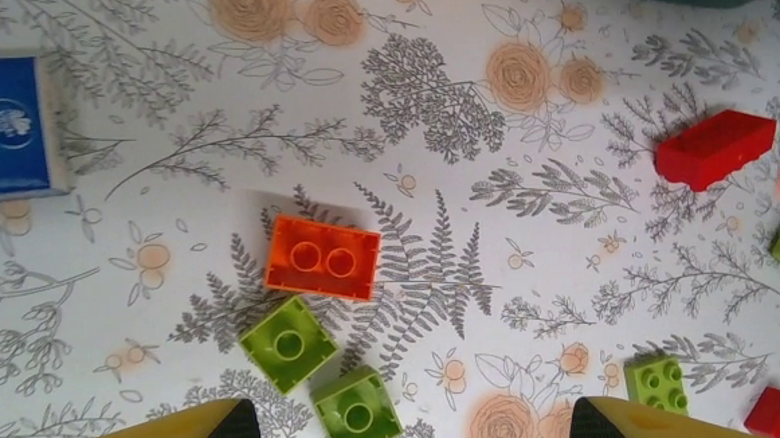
If the red lego @ (726, 141) were knocked directly away from the orange lego @ (314, 257), would it slide toward the left or right edge of the picture?
(A) right
(B) left
A
If a robot told to pick up whichever of the red lego @ (726, 141) or the orange lego @ (314, 257) is on the left grabbed the wrong one, which did it grab?
(A) the red lego
(B) the orange lego
A
